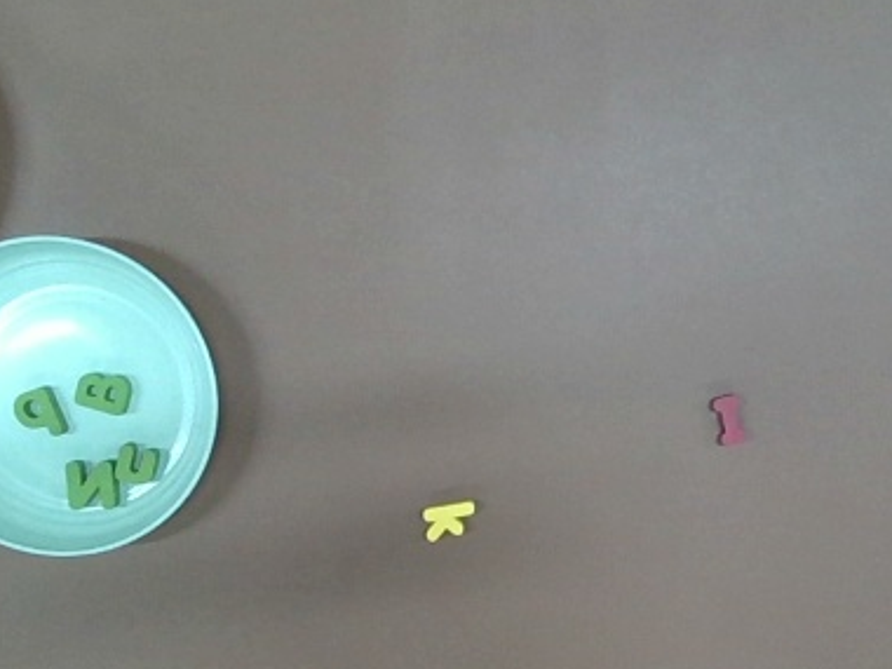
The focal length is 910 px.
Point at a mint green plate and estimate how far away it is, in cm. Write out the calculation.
Pixel: (31, 313)
Endpoints: (53, 238), (53, 555)
Size in pixels = 555 - 238 = 317 px
True size ≈ 19.7 cm
Depth = focal length * true size / size in pixels = 910 * 19.7 / 317 = 56.6 cm
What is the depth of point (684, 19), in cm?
56.4
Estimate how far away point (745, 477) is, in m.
0.60
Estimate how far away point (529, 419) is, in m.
0.59
